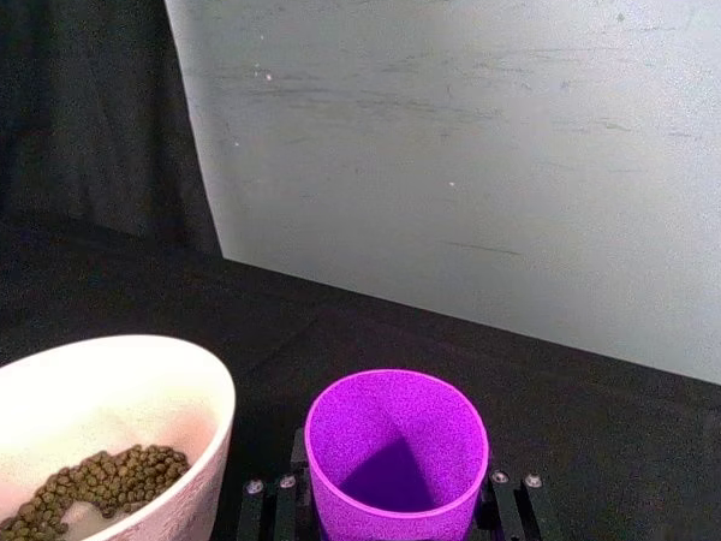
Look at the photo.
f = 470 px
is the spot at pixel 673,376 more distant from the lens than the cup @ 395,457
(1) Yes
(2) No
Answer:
(1) Yes
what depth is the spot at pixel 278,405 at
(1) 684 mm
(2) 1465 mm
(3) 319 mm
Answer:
(3) 319 mm
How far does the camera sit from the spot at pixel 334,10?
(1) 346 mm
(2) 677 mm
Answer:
(2) 677 mm
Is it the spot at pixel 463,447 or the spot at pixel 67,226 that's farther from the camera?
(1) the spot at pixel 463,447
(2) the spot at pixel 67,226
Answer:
(2) the spot at pixel 67,226
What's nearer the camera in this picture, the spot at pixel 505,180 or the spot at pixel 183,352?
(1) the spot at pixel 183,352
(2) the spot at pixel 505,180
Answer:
(1) the spot at pixel 183,352
